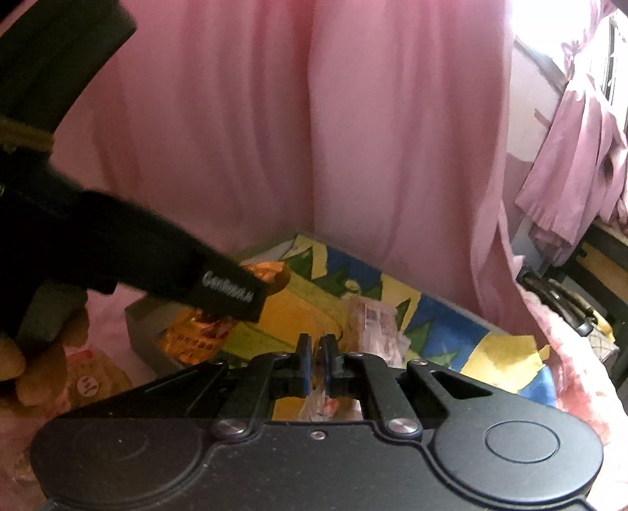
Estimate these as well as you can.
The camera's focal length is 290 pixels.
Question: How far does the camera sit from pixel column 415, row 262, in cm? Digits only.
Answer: 38.3

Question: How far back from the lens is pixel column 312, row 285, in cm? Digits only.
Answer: 33.6

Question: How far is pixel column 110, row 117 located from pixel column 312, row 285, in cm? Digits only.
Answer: 35.1

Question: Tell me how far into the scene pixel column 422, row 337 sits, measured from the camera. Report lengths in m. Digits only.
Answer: 0.307

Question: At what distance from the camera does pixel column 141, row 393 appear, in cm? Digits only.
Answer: 6.4

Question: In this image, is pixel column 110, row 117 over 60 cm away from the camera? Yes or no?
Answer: No.

